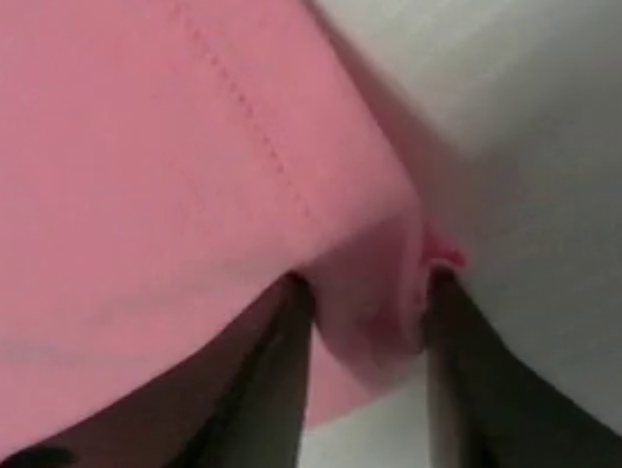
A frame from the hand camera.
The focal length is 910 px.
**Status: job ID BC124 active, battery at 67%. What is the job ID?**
The job ID is BC124.

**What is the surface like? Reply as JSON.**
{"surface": "plain, pale", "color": "greyish white"}

**How far is the spot at <252, 134> from where the picture was taken?**
14.1 cm

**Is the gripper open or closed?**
Partly open, around some fabric

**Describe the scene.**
A piece of pink fabric with a stitched seam lies on a pale, greyish-white surface. Two dark gripper fingers reach in from the bottom of the view, on either side of a folded part of the fabric near its edge. The image is somewhat blurry.

